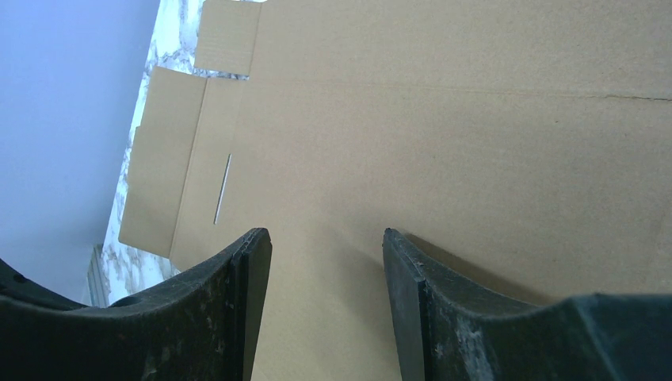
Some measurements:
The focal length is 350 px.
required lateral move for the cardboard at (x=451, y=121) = right
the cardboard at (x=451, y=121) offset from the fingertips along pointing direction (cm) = 3.0
